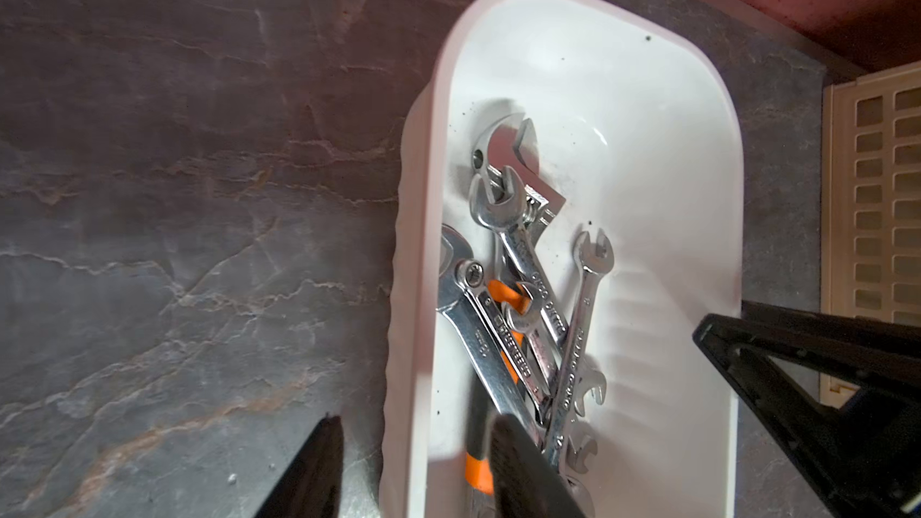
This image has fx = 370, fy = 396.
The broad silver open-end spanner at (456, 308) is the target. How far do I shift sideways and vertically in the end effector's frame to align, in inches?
right by 0.7 in, then down by 0.8 in
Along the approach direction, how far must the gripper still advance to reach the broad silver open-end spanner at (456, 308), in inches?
about 2.9 in
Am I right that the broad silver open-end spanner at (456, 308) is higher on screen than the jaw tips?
yes
